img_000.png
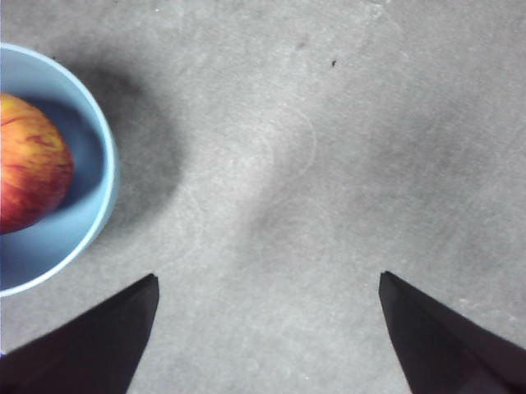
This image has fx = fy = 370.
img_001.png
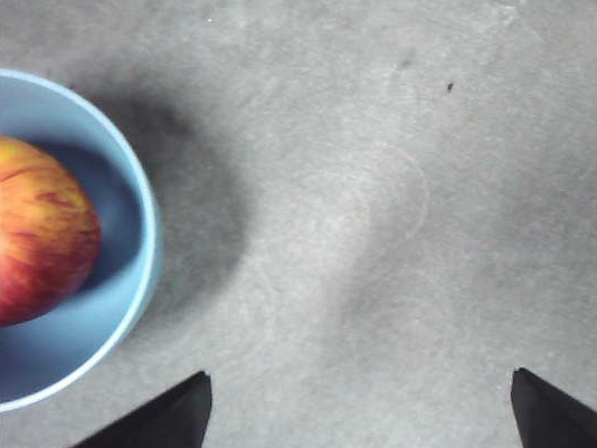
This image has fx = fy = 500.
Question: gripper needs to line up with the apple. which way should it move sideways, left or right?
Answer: left

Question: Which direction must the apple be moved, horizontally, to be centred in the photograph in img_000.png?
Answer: right

